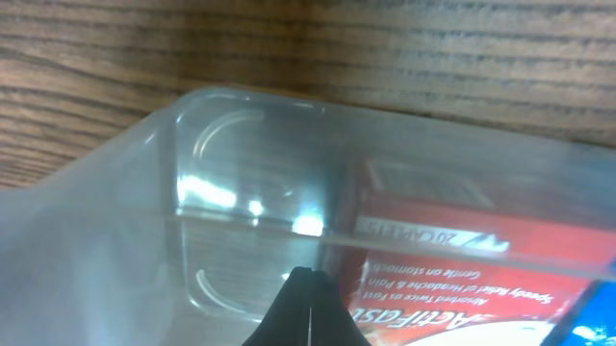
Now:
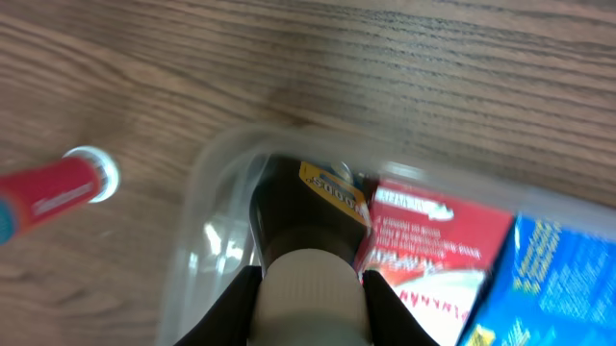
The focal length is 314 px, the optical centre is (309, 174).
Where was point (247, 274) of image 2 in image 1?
on the gripper
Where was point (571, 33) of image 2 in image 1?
out of view
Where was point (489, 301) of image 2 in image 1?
out of view
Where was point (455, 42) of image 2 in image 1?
out of view
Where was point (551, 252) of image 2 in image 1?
out of view
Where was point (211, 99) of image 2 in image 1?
[71, 90]
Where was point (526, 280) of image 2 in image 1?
out of view
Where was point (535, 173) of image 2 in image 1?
out of view
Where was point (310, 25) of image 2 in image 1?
out of view
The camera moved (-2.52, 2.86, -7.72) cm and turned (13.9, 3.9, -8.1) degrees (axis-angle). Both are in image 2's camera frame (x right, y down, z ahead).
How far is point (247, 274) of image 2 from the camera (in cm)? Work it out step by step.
Same point in image 1: it moves with the camera, so can't triangulate
Estimated depth ≈ 8.6 cm
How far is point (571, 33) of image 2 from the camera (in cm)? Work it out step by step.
Same point in image 1: out of view, so can't triangulate
Estimated depth ≈ 15.9 cm
